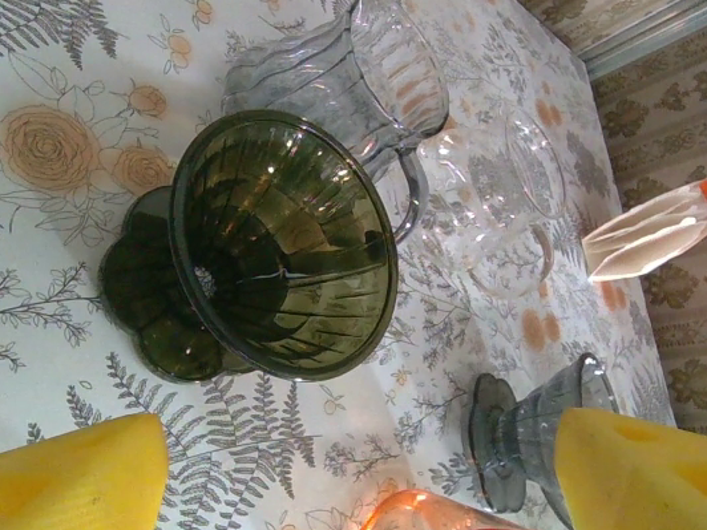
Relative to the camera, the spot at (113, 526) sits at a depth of 3 in.
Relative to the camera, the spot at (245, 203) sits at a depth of 9 in.
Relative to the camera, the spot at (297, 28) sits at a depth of 14 in.
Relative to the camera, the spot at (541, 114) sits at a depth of 25 in.
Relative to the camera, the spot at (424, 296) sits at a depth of 15 in.
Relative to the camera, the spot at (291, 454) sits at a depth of 11 in.
